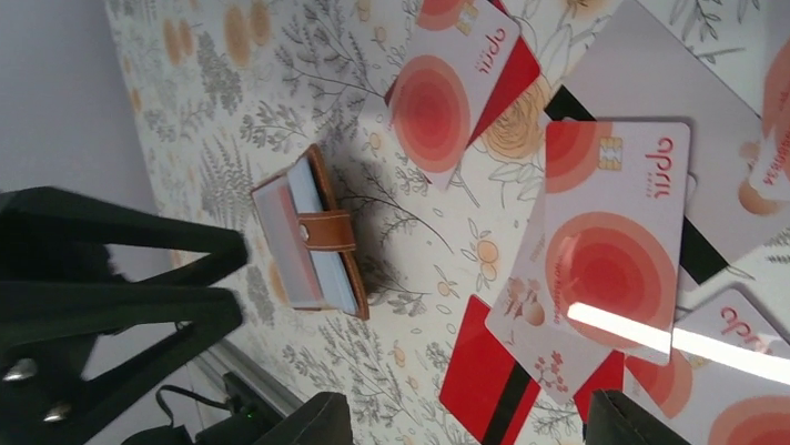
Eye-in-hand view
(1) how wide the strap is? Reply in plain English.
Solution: Just about 2.1 cm.
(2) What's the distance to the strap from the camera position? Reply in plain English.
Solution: I'd estimate 25.3 cm.
